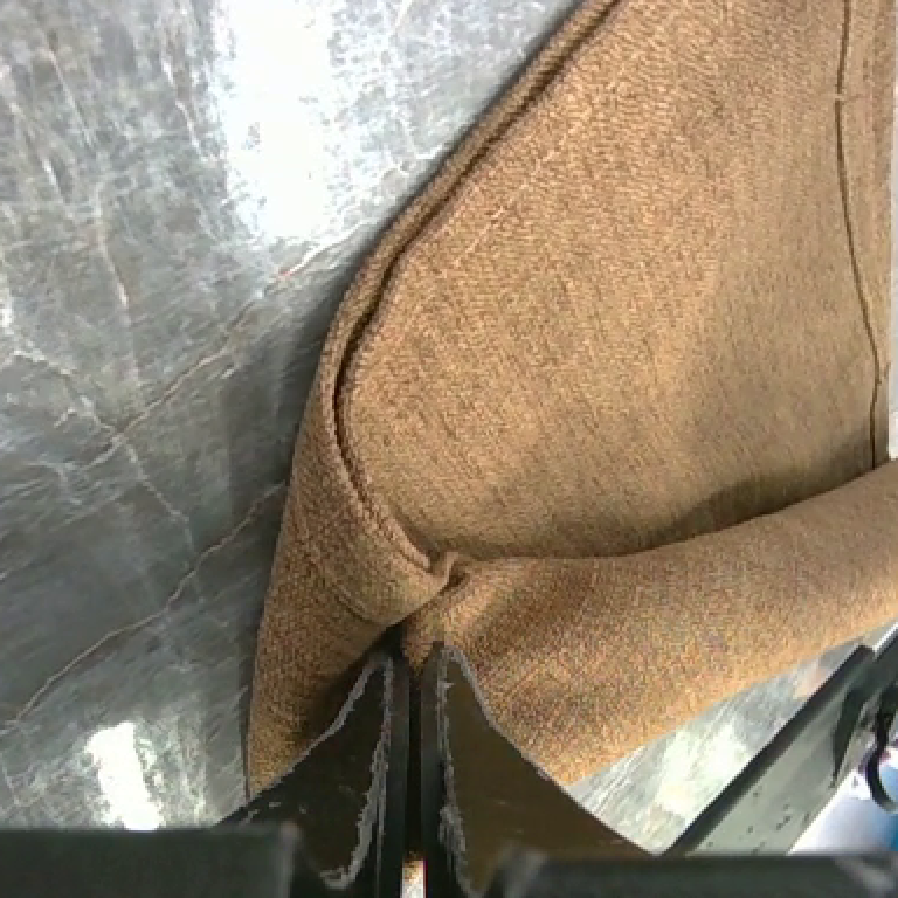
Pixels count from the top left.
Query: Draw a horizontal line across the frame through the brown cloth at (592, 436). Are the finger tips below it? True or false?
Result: true
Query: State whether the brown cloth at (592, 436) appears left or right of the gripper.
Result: right
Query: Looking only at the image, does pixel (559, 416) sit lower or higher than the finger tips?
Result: higher
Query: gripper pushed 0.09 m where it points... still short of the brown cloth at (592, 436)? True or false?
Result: false
